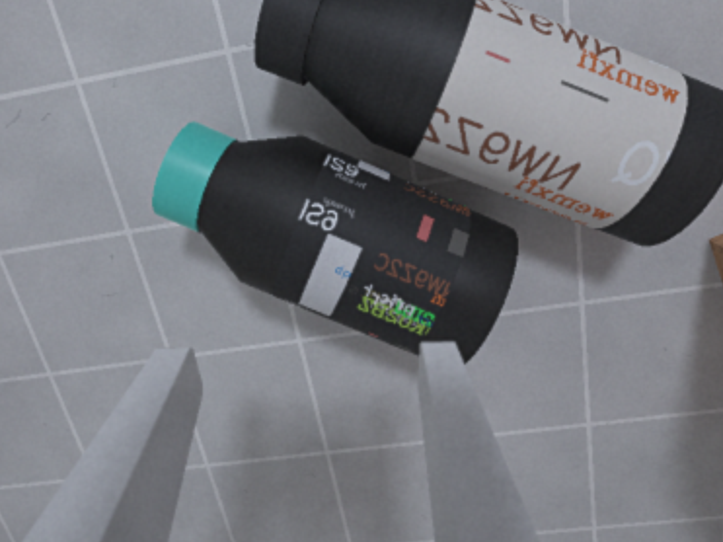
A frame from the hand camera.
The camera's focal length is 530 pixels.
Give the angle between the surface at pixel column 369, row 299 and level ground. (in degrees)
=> 12°.
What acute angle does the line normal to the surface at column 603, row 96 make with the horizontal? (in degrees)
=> 66°.
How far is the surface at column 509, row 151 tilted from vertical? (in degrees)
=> 64°.
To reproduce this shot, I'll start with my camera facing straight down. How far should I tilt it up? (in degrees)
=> 21°.
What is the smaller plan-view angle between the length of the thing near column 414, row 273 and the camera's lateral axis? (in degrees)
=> 23°.
